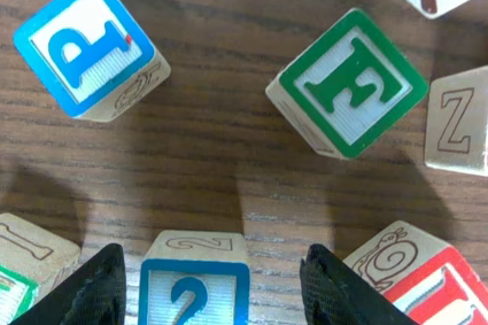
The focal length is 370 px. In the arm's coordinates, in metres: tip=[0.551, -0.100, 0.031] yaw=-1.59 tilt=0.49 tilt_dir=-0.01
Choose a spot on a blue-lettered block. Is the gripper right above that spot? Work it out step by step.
Blue-lettered block: at (196, 277)
Going straight down, the gripper lands at: (206, 262)
Error right in the image ≈ -0.003 m
Error up in the image ≈ -0.004 m
Image right, in the arm's axes = (cos(yaw), sin(yaw)) = (cos(-1.59), sin(-1.59)) = (-0.019, -1.000)
Image up, in the arm's axes = (-sin(yaw), cos(yaw)) = (1.000, -0.019)
Move = error right × image right + error up × image up = -0.003 × (-0.019, -1.000) + (-0.004) × (1.000, -0.019) = (-0.004, 0.003) m
New position = tip + move = (0.551, -0.100) + (-0.004, 0.003) = (0.547, -0.097) m
Length of the move = √((-0.004)² + 0.003²) = 0.005 m
Lined up (within 0.02 m)? 0.005 < 0.02, so yes
